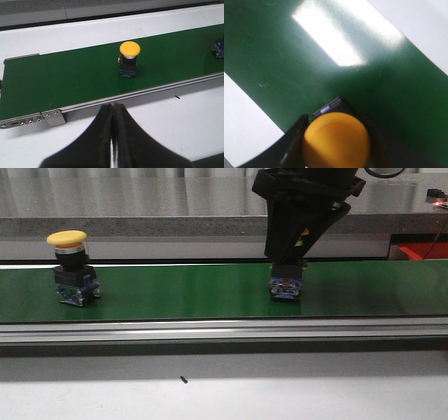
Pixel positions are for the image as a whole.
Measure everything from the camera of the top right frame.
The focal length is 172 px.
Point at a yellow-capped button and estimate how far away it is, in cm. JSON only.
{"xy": [336, 143], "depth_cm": 8.5}
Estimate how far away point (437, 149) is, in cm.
15.9
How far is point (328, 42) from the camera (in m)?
0.17
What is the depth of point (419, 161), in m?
0.06
